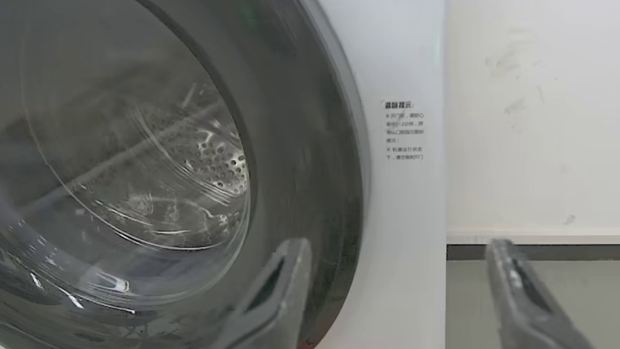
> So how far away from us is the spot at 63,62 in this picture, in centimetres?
~45.4 cm
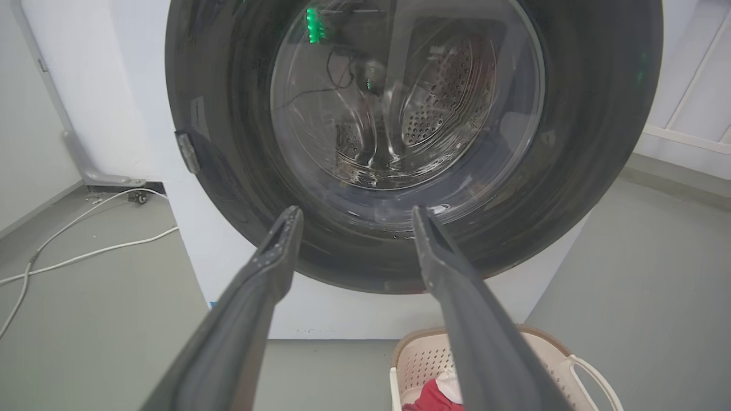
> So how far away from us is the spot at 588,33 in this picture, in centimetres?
~26.0 cm
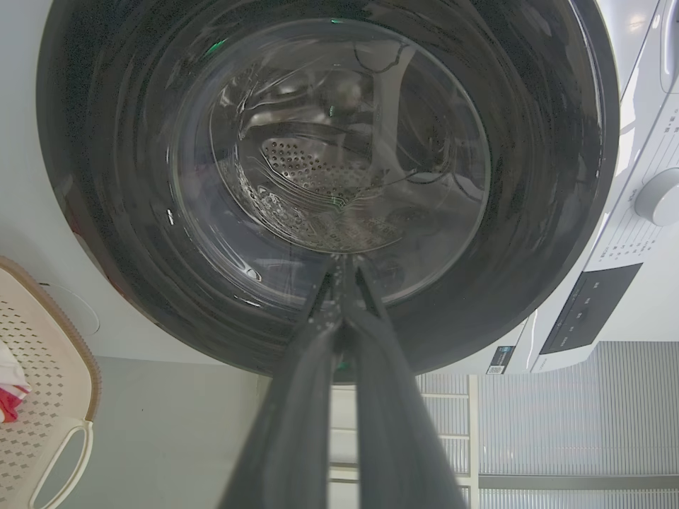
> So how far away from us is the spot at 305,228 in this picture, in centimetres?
~42.4 cm
